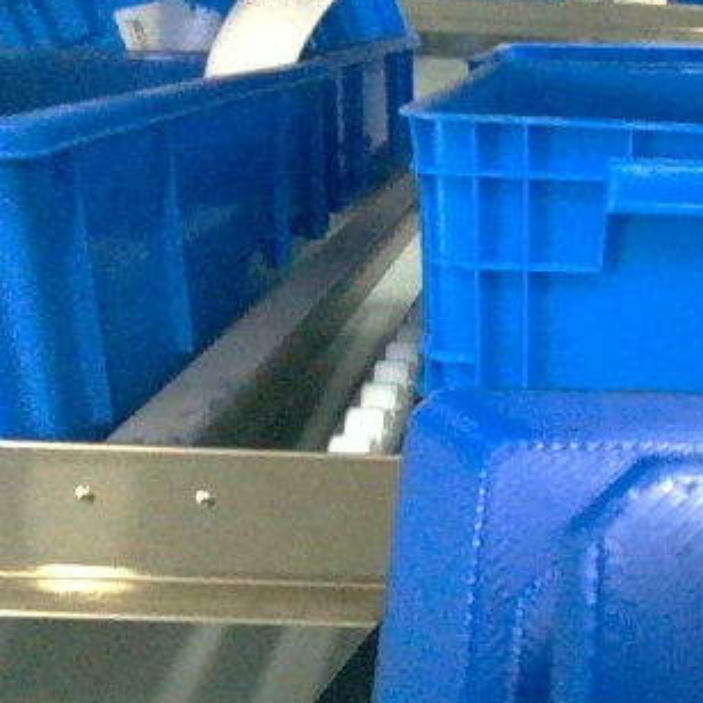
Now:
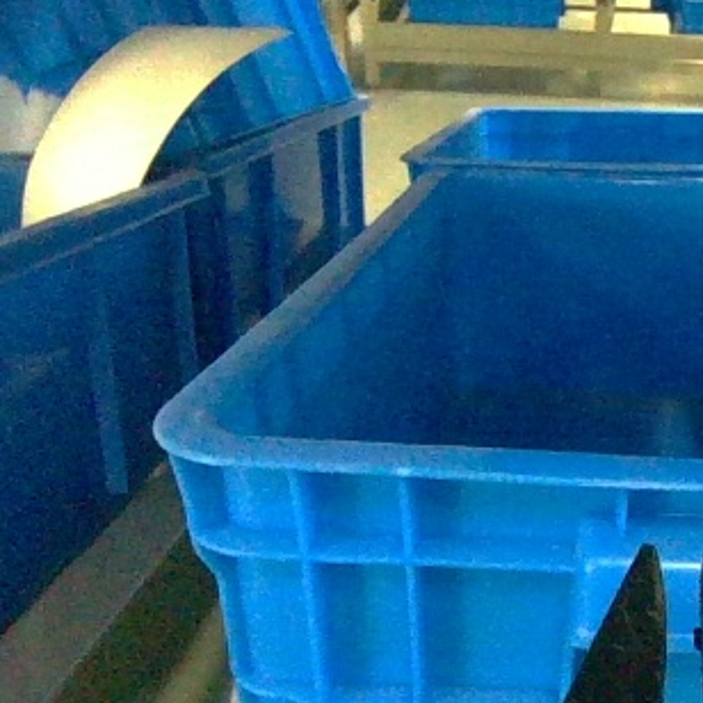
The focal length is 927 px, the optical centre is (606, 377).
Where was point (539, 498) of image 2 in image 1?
[590, 140]
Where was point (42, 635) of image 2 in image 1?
[270, 315]
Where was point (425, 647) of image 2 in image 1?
[530, 228]
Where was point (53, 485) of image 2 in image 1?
[256, 246]
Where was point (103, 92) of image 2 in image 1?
out of view
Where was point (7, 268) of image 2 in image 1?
[244, 91]
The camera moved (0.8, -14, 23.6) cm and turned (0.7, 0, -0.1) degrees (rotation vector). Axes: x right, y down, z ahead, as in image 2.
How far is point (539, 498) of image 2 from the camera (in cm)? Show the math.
In image 1: (590, 140)
Lens distortion: small
Without the rotation = (590, 140) rotated by (-0.7, 0, 0.1) degrees = (590, 152)
Disparity in y = 152 − 498 = -346 px
Pixels from centre = 152 − 377 = -225 px
Depth = (focal length × move down − pixels from centre × move ahead) / disparity = (927 × (-14) − (-225) × 23.6) / (-346) = (-12978 − (-5310)) / (-346) = -7668 / (-346) = 22.2 cm
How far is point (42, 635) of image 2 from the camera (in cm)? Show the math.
In image 1: (270, 315)
Lens distortion: small
Without the rotation = (270, 315) rotated by (-0.7, 0, 0.1) degrees = (270, 326)
Disparity in y = 326 − 635 = -309 px
Pixels from centre = 326 − 377 = -51 px
Depth = (focal length × move down − pixels from centre × move ahead) / disparity = (927 × (-14) − (-51) × 23.6) / (-309) = (-12978 − (-1203.6)) / (-309) = -11774.4 / (-309) = 38.1 cm
